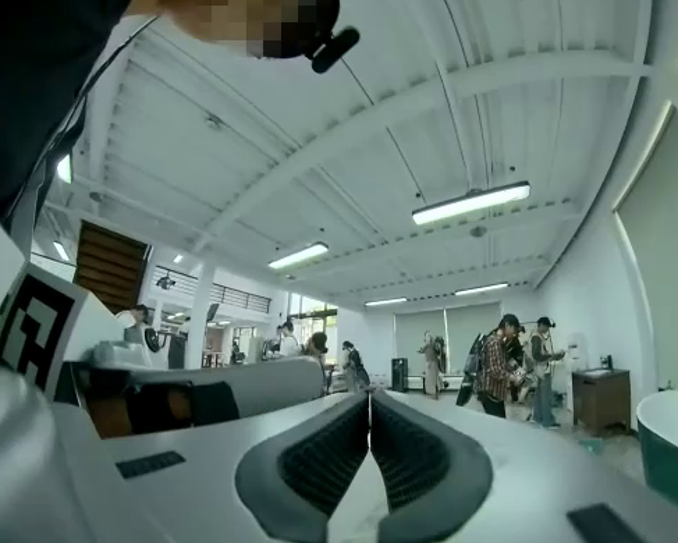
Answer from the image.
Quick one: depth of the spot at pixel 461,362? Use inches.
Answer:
Somewhere near 159.8 in.
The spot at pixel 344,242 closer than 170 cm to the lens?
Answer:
no
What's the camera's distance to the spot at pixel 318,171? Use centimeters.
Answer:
Its depth is about 207.5 cm.
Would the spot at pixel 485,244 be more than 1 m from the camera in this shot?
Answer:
yes
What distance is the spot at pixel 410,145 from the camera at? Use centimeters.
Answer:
Around 168.0 cm.
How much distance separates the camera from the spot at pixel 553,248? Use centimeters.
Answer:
I'd say 273.8 cm.
